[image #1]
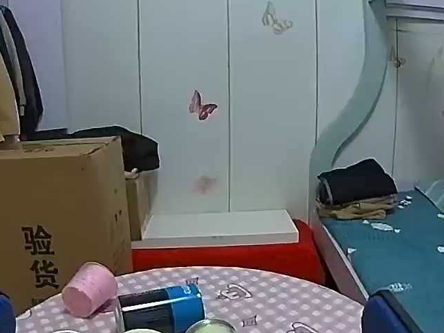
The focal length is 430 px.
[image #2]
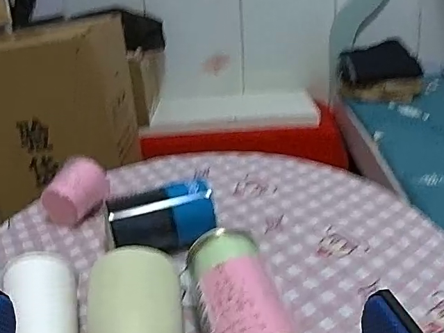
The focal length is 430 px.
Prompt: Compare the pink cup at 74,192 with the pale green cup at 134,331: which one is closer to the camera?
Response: the pale green cup

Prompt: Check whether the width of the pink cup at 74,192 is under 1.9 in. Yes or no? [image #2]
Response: no

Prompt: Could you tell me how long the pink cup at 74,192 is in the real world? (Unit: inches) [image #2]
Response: 4 in

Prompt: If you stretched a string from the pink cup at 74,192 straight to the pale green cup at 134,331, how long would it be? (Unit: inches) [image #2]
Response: 10 in

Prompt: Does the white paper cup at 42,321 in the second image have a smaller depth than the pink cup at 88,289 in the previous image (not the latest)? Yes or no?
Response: yes

